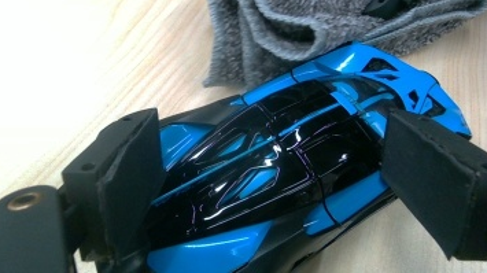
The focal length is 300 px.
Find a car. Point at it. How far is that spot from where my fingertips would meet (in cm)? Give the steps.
Where the fingertips would meet: pixel (268, 128), depth: about 11.4 cm
Car: pixel (273, 183), depth: about 9.3 cm
Ahead = object depth - fingertip depth = 9.3 - 11.4 = -2.1 cm
Right of the fingertips: about 0.0 cm
Down from the fingertips: about 1.6 cm
Distance = sqrt(ahead^2 + right^2 + down^2) = sqrt((-2.1)^2 + 0.0^2 + 1.6^2) = 2.6 cm
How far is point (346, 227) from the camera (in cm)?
9.7
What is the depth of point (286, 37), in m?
0.13
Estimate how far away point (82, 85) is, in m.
0.16
